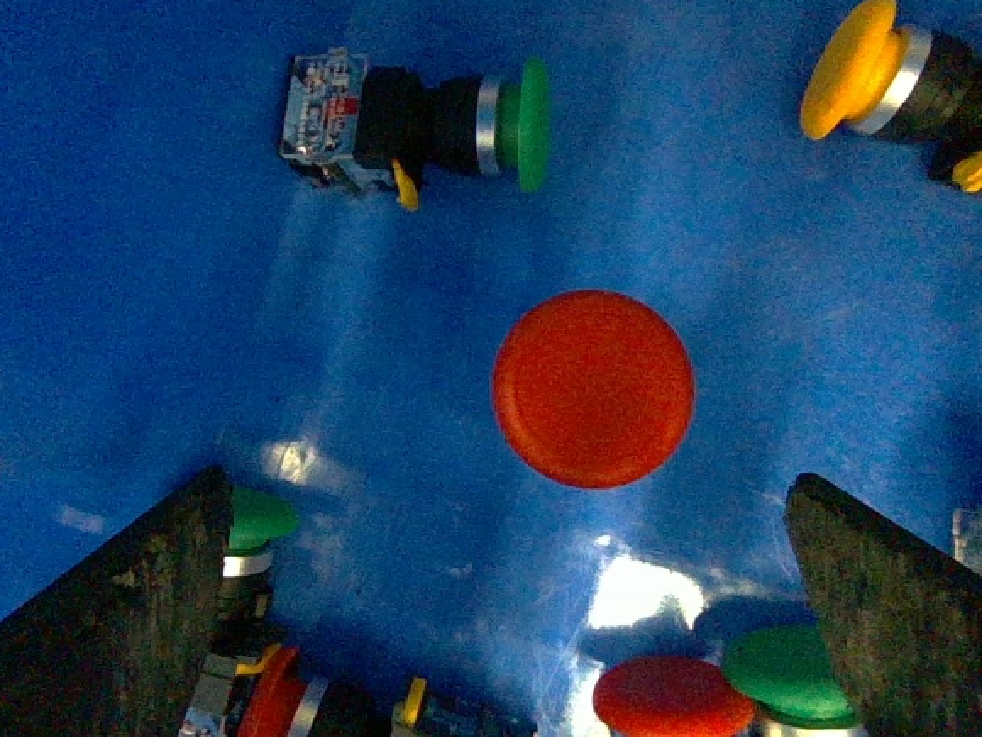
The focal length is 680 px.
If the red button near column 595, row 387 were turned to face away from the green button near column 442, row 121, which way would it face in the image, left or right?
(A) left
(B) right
B
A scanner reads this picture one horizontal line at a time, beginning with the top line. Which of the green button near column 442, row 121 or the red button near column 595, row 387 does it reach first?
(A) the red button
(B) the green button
B
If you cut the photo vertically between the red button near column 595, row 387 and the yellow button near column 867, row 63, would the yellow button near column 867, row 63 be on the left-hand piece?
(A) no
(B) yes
A
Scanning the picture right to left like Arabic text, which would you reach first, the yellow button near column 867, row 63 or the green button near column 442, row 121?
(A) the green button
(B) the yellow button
B
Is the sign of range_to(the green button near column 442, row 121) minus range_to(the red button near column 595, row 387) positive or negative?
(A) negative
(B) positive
B
